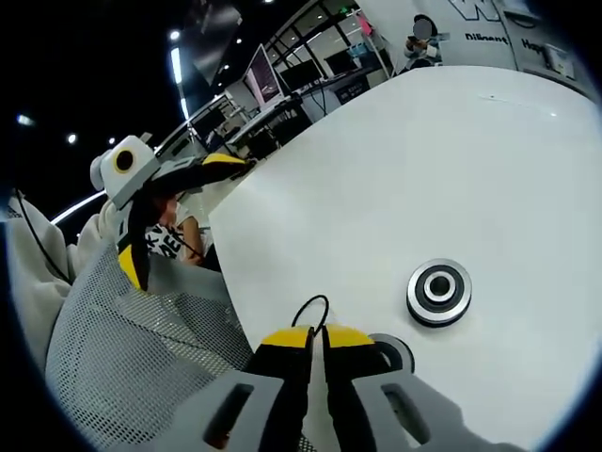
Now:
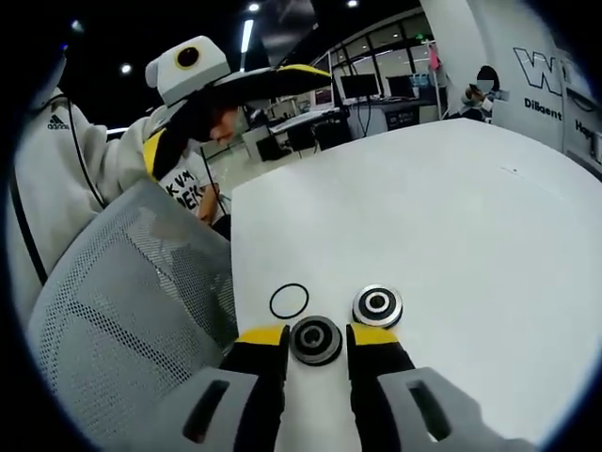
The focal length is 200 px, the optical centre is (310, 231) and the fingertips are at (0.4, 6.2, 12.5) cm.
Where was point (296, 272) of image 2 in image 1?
[311, 284]
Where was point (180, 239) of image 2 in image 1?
[171, 292]
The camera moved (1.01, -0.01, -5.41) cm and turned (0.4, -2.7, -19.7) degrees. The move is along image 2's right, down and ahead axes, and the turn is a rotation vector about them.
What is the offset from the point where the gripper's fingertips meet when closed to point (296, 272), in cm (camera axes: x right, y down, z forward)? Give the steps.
Same point in image 1: (311, 284)
Lens distortion: small
Without the rotation = (311, 284) rotated by (-0.4, 2.7, 19.7) degrees = (302, 284)
Disparity in y = 284 - 272 = 12 px
Pixels from centre = 284 - 231 = 53 px
Depth = (focal length * move down - pixels from centre * move ahead) / disparity = (200 * (-0.01) - 53 * (-5.41)) / 12 = (-2 - (-286.73)) / 12 = 284.73 / 12 = 23.7 cm
Right of the camera = (x - centre x) * depth / focal length = (296 - 310) * 23.7 / 200 = -1.7 cm
Down from the camera = (y - centre y) * depth / focal length = (272 - 231) * 23.7 / 200 = 4.9 cm
Offset = (right, down, depth) - fingertips = (-1.7, 4.9, 23.7) - (0.4, 6.2, 12.5) = (-2.1, -1.3, 11.2) cm
Between the fingers? no
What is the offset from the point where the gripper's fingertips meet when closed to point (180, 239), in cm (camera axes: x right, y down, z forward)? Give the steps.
Same point in image 1: (171, 292)
Lens distortion: too large to triangulate
Estimated depth ~ 24.5 cm
Right of the camera ~ -18.8 cm
Down from the camera ~ 1.2 cm
Offset = (right, down, depth) - fingertips = (-18.8, 1.2, 24.5) - (0.4, 6.2, 12.5) = (-19.2, -5.0, 12.0) cm
Between the fingers? no
